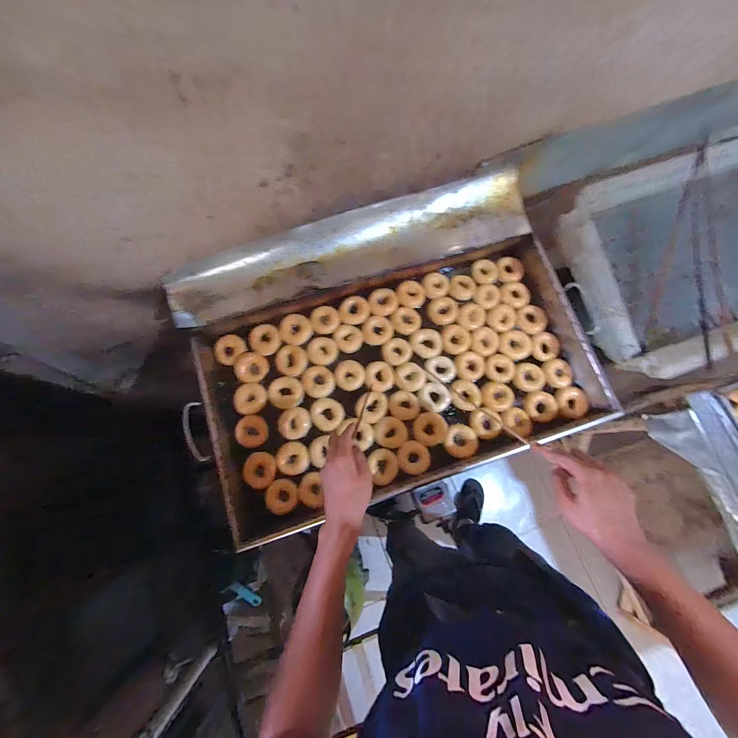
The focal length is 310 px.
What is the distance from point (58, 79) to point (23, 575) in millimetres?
602

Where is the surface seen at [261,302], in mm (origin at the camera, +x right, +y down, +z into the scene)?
(-252, -155, 734)

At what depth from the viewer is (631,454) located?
4.435 feet

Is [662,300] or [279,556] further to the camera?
[279,556]

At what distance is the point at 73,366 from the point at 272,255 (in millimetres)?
563

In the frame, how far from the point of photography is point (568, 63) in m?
0.529

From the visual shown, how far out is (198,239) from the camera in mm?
587

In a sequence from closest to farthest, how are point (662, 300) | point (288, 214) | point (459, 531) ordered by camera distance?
point (288, 214) → point (662, 300) → point (459, 531)

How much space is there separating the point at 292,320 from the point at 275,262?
0.138 meters

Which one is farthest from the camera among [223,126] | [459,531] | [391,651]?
[459,531]

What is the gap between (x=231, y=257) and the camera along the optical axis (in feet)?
2.140

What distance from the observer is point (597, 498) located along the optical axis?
1.424 ft

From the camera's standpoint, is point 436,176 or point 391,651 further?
point 436,176

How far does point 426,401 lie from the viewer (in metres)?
0.732

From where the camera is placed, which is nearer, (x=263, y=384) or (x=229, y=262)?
(x=229, y=262)

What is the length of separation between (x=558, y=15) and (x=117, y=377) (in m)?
1.133

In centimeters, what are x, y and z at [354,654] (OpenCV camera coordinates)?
(-4.9, 95.7, 104.6)

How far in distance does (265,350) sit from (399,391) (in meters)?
0.334

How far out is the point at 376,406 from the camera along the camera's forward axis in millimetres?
725

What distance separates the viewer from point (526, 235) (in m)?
0.761

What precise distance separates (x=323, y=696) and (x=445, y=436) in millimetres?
473

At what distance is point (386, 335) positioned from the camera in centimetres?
76.9

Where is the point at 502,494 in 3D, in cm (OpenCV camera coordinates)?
(61.7, 57.9, 144.5)
